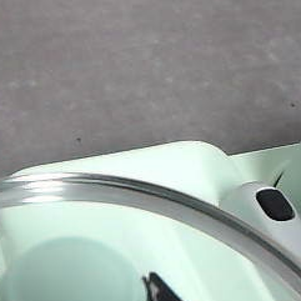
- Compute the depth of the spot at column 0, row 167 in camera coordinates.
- Depth: 45.4 centimetres.
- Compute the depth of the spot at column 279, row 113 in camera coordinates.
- Depth: 57.1 centimetres.
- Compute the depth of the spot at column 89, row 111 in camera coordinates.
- Depth: 51.8 centimetres.
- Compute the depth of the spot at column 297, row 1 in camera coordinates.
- Depth: 70.7 centimetres.
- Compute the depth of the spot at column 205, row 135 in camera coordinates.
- Depth: 53.0 centimetres.
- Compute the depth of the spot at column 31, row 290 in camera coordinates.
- Depth: 9.8 centimetres.
